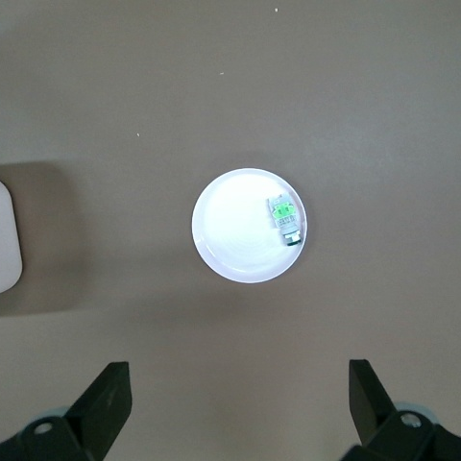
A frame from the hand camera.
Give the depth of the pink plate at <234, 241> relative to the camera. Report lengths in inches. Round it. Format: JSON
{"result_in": 24}
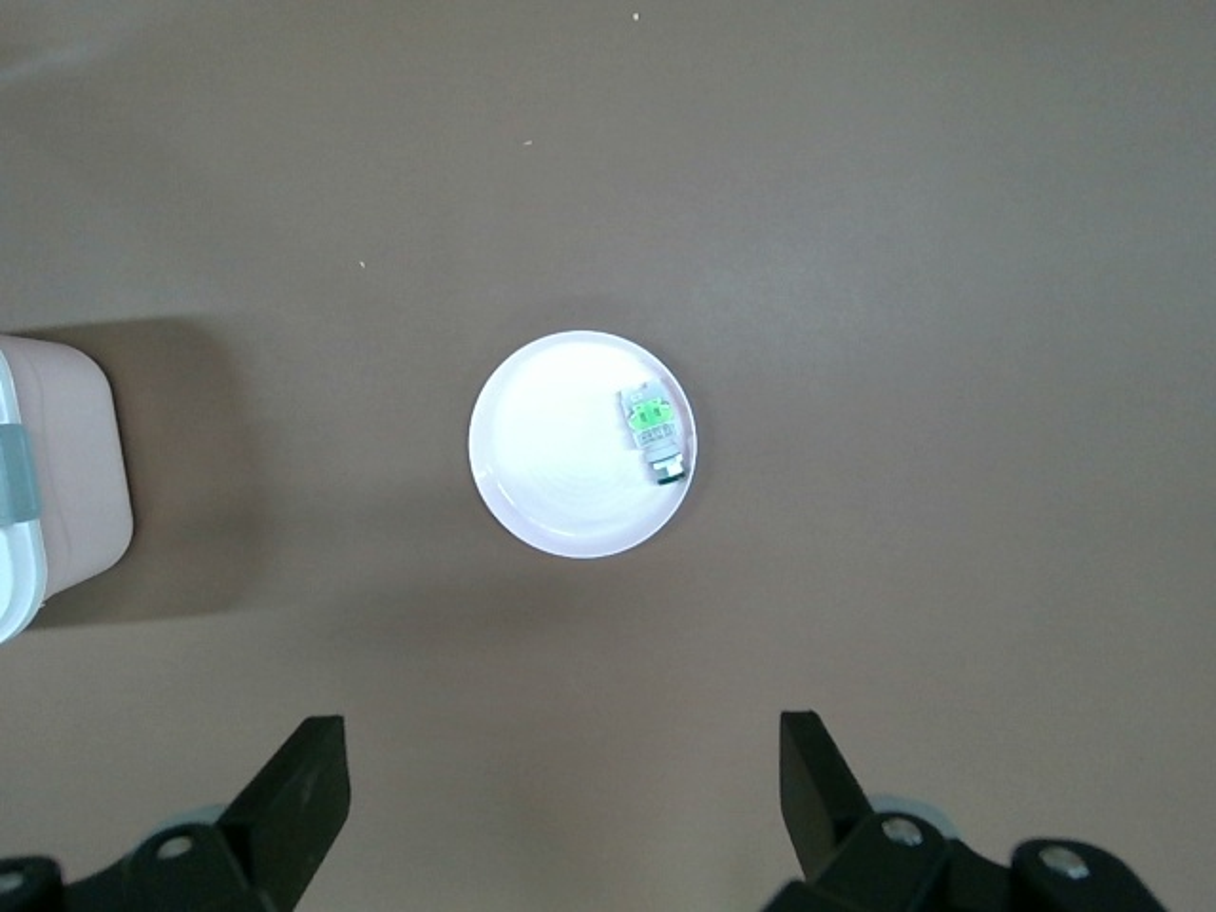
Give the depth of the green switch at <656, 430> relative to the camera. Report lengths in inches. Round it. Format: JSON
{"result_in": 23}
